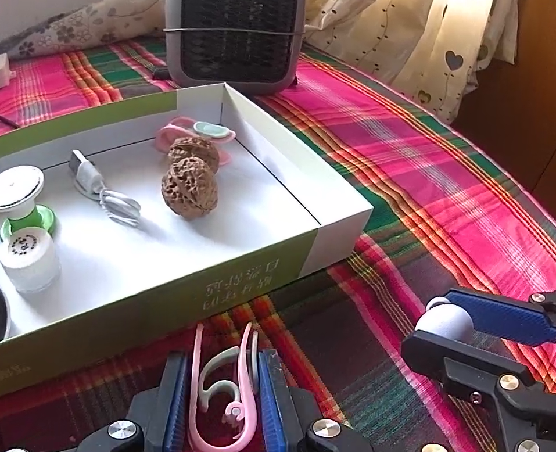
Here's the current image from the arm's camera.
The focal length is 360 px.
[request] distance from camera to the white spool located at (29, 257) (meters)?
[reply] Approx. 0.126 m.
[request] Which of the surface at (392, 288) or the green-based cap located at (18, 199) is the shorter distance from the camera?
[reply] The green-based cap located at (18, 199).
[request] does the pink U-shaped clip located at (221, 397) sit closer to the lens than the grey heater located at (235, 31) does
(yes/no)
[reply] Yes.
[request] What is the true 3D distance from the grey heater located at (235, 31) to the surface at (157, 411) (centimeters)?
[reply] Approx. 28.6 cm.
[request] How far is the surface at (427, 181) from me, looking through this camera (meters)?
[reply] Approx. 0.272 m.
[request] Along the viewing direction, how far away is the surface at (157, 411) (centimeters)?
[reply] Approx. 7.7 cm.
